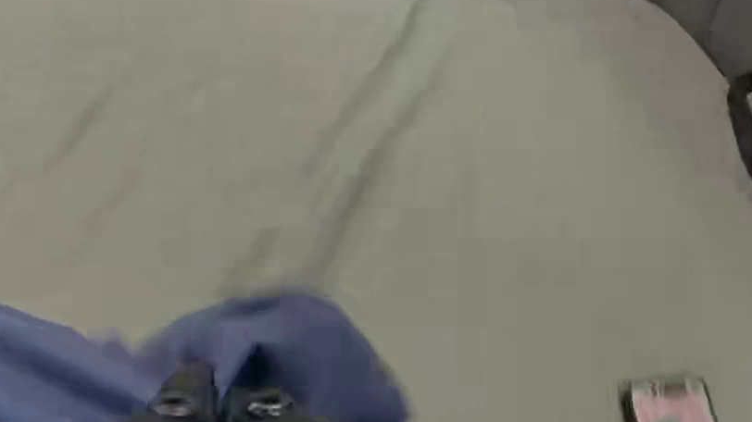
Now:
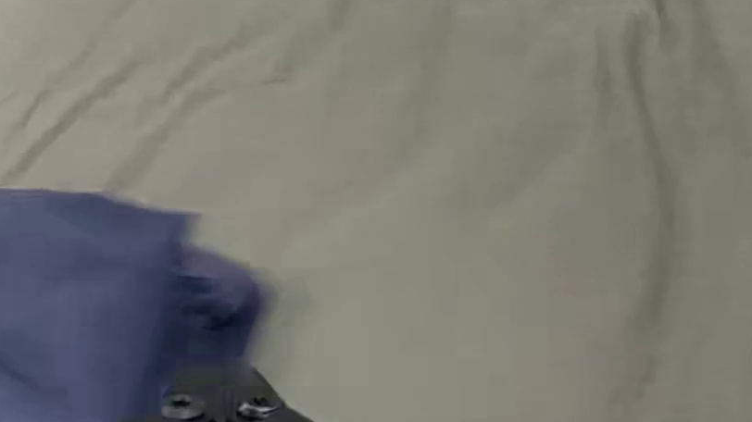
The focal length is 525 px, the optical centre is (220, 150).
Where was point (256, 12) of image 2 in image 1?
[20, 114]
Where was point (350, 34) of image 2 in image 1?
[70, 165]
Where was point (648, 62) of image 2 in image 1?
[271, 264]
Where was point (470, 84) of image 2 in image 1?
[124, 242]
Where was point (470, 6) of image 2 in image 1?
[167, 170]
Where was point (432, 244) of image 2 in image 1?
hidden
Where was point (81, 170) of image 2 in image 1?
out of view
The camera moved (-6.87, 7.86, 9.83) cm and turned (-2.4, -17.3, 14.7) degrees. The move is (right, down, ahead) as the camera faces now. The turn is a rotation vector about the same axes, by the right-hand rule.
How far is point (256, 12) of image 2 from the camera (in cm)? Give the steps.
Same point in image 1: (20, 114)
Lens distortion: too large to triangulate
Estimated depth ≈ 37.7 cm
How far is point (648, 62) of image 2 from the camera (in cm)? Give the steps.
Same point in image 1: (271, 264)
Lens distortion: too large to triangulate
Estimated depth ≈ 20.0 cm
